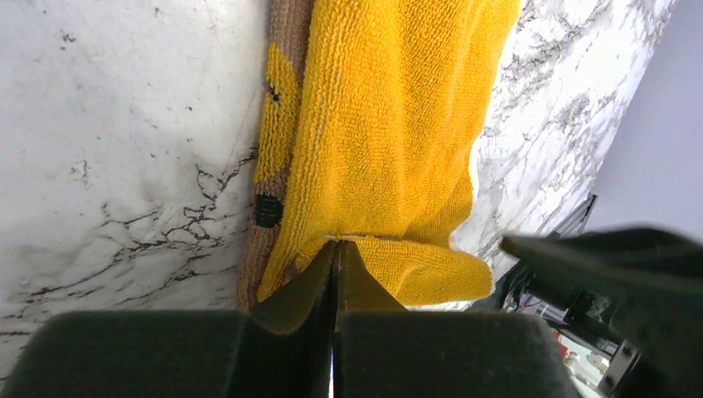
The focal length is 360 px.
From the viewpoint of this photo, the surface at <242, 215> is 12.1 cm away.
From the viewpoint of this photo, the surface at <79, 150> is 8.0 cm away.
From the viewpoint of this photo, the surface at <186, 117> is 9.4 cm away.
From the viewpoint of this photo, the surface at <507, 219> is 35.6 cm away.
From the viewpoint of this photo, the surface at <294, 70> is 10.9 cm away.
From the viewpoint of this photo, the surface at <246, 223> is 12.3 cm away.
